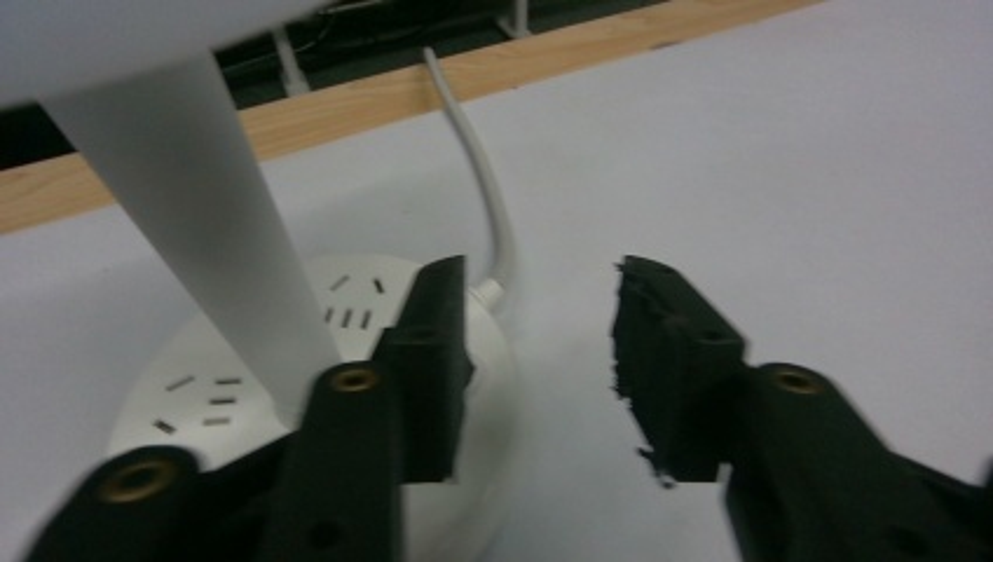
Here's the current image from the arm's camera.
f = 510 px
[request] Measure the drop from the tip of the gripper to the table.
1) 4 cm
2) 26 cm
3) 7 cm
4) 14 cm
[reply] 3
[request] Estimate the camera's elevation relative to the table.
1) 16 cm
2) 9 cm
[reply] 1
